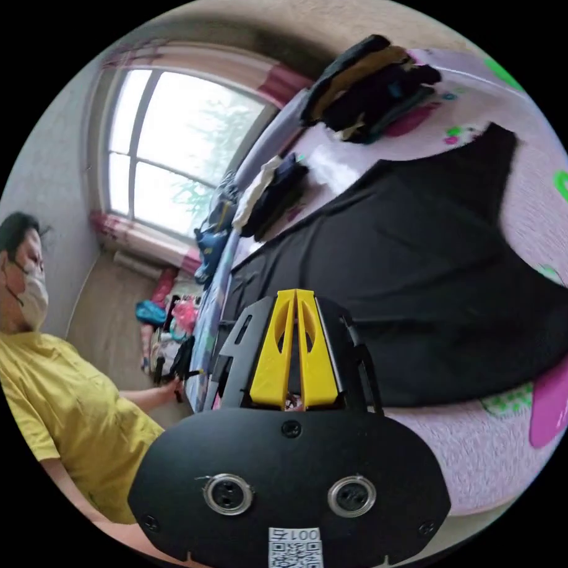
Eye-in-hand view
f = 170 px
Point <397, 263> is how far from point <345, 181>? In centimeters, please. Estimated: 29.8 cm.
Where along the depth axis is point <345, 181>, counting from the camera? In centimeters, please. 39.3 cm.
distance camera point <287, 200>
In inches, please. Depth: 24.2 in.
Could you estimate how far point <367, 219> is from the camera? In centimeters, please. Around 28.6 cm.
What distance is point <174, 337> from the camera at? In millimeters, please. About 1780 mm.
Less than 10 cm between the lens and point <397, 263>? no
